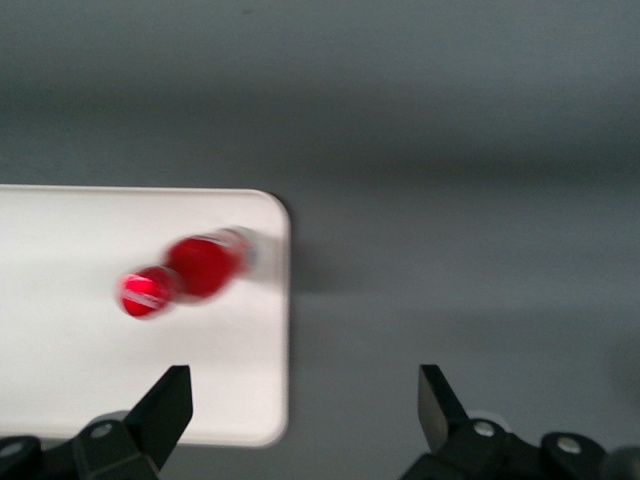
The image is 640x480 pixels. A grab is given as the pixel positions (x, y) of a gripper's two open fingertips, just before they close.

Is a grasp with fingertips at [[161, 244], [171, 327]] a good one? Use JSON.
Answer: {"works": true}

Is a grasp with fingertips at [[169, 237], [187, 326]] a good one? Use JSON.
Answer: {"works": true}

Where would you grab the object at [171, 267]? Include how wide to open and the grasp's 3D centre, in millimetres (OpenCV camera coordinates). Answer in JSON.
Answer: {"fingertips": [[161, 244], [194, 313]], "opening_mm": 52, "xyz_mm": [-99, 26, 261]}

